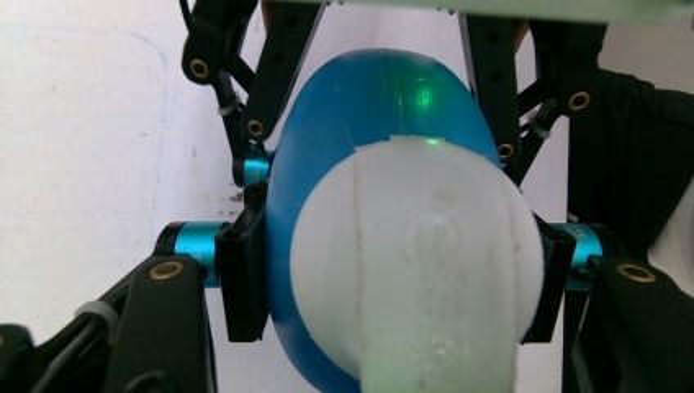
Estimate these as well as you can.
Determine the distance from the spot at <180, 162> to the cap at pixel <410, 271>. Measure in centimeters. Just the number.
Answer:
24.4
What's the as-the-crow-flies distance from the spot at <74, 357> to the spot at <223, 251> (centimeters)? Just the number.
Answer:
3.1
Which of the cap at pixel <410, 271> and the spot at <167, 46> is at the greater distance from the camera?
Answer:
spot at <167, 46>
